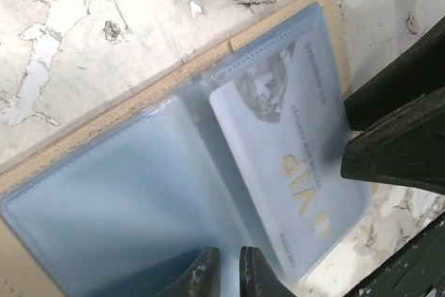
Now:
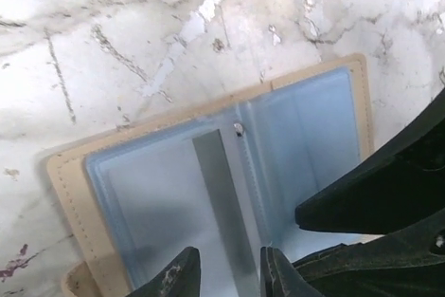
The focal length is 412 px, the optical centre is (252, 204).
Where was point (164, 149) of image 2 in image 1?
[60, 192]
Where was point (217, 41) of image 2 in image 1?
[108, 24]
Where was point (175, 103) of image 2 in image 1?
[63, 125]
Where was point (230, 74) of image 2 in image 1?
[138, 68]
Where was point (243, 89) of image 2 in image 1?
[161, 86]
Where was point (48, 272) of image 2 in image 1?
out of view
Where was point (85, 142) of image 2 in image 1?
out of view
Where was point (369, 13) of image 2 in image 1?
out of view
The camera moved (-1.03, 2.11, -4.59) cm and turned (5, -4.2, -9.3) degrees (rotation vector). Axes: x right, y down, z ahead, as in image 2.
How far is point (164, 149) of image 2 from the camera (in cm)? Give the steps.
Same point in image 1: (60, 192)
Lens distortion: small
Without the rotation = (60, 192) rotated by (-5, 4.2, 9.3) degrees = (97, 200)
Parallax in x = 97 - 164 = -67 px
Pixels from centre = 97 - 252 = -155 px
Depth = (focal length × move right - pixels from centre × move ahead) / parallax = (412 × (-1.03) - (-155) × (-4.59)) / (-67) = (-424.36 - 711.45) / (-67) = -1135.81 / (-67) = 17.0 cm
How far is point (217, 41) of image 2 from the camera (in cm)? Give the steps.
Same point in image 1: (108, 24)
Lens distortion: small
Without the rotation = (108, 24) rotated by (-5, 4.2, 9.3) degrees = (172, 51)
Parallax in x = 172 - 217 = -45 px
Pixels from centre = 172 - 252 = -80 px
Depth = (focal length × move right - pixels from centre × move ahead) / parallax = (412 × (-1.03) - (-80) × (-4.59)) / (-45) = (-424.36 - 367.2) / (-45) = -791.56 / (-45) = 17.6 cm
